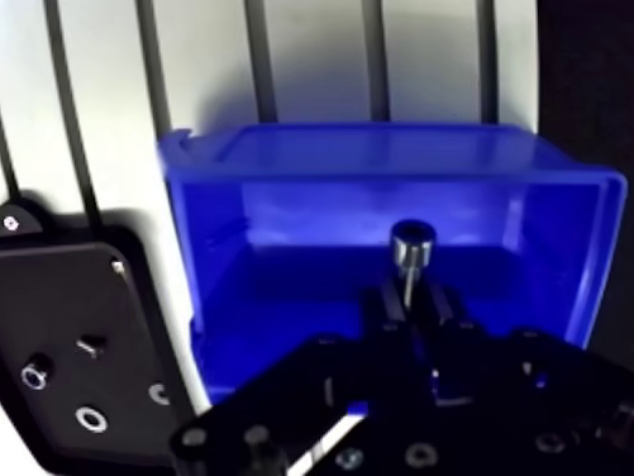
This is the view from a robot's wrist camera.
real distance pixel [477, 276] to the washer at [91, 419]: 271 millimeters
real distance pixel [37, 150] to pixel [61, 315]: 101 millimeters
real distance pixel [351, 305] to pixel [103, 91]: 161 millimeters
